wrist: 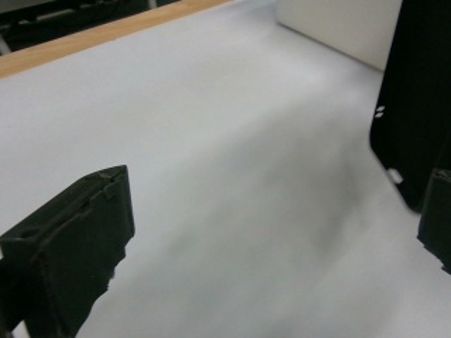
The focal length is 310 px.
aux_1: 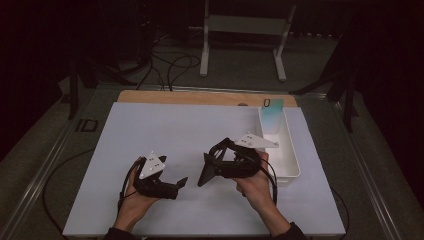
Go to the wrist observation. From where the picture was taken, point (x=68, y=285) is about 0.067 m away.
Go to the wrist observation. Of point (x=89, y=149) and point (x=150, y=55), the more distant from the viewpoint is point (x=150, y=55).
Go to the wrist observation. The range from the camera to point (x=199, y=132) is 0.273 m.
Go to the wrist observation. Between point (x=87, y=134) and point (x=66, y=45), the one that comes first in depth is point (x=87, y=134).
